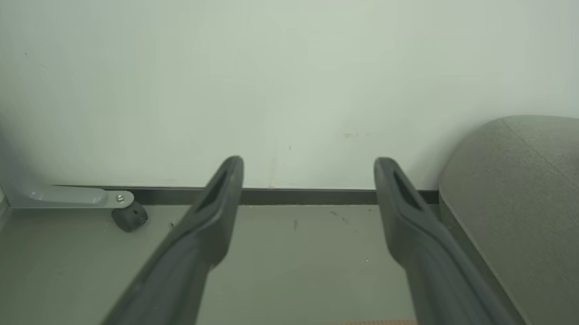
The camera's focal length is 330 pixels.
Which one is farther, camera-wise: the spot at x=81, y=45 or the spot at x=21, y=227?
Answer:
The spot at x=21, y=227
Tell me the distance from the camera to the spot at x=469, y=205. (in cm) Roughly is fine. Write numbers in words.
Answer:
Sixty-five centimetres
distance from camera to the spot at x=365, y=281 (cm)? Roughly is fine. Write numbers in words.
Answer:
Sixty-six centimetres
